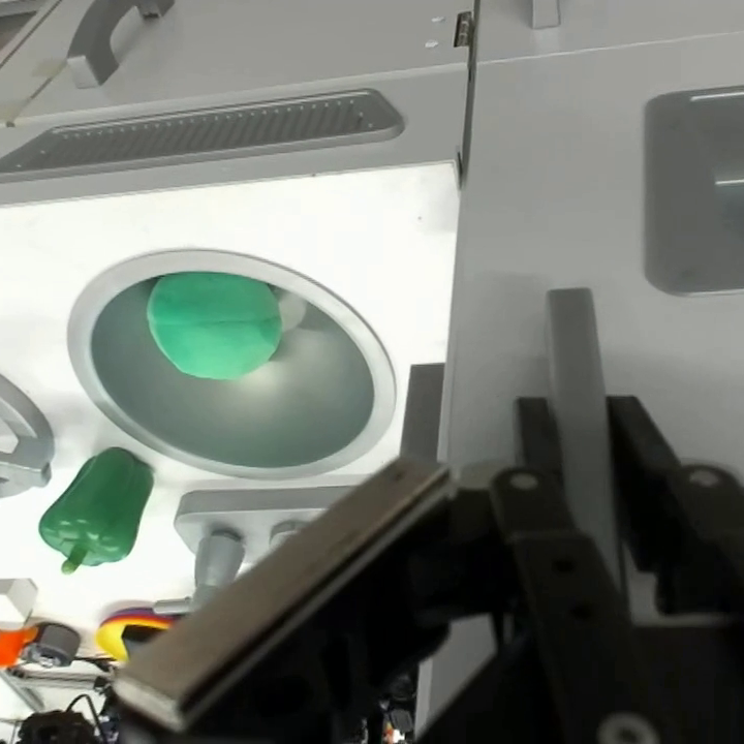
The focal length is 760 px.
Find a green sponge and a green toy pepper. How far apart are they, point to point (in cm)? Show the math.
Green sponge: pixel (213, 311), depth ≈ 35.8 cm
Green toy pepper: pixel (93, 518), depth ≈ 39.2 cm
Gap across the image ≈ 12.7 cm
Depth gap = 39.2 - 35.8 = 3.4 cm
Distance = √(gap across the image² + depth gap²) = √(12.7² + 3.4²) = 13.1 cm
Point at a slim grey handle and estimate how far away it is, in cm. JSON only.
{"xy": [93, 63], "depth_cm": 39.0}
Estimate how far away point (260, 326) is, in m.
0.370
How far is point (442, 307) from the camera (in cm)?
33.6
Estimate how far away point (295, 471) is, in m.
0.425
